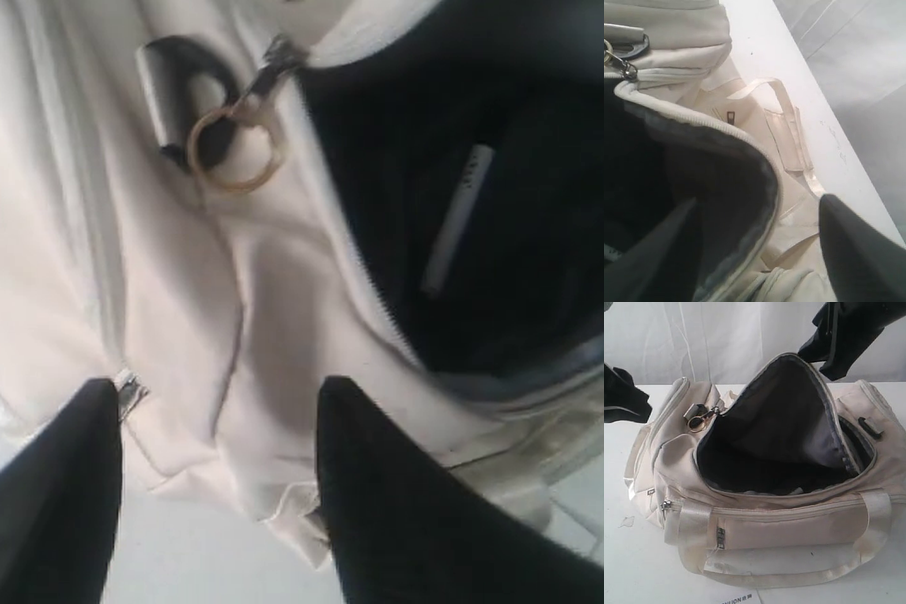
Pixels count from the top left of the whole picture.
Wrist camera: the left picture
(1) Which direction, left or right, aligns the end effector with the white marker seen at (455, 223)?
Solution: Right.
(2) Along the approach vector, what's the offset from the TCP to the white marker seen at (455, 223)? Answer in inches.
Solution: Approx. 10.4 inches.
